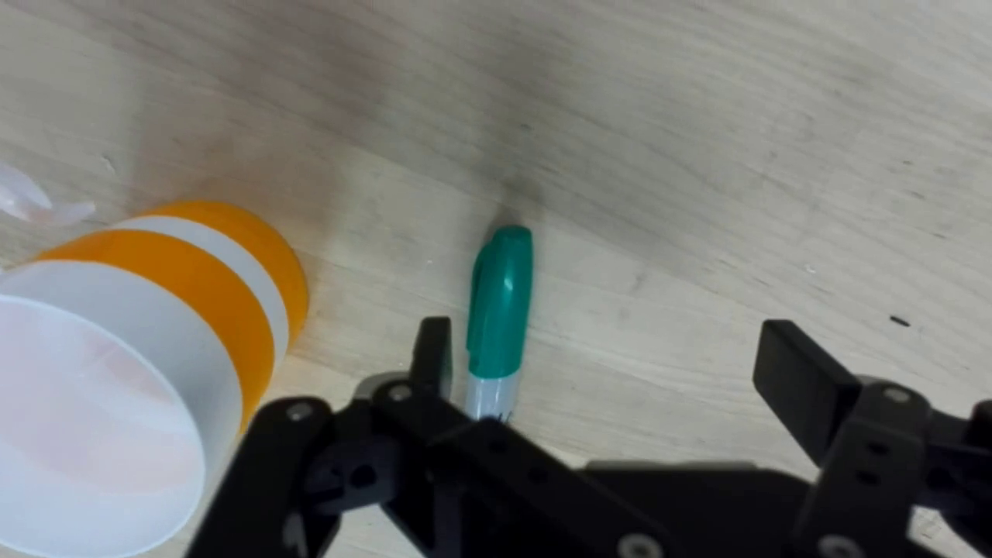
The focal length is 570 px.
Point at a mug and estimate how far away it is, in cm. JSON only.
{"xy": [174, 333], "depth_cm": 12.8}
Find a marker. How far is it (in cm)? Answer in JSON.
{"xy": [499, 318], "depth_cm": 18.4}
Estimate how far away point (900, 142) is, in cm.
18.0
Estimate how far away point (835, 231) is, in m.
0.192
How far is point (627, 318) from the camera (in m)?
0.206
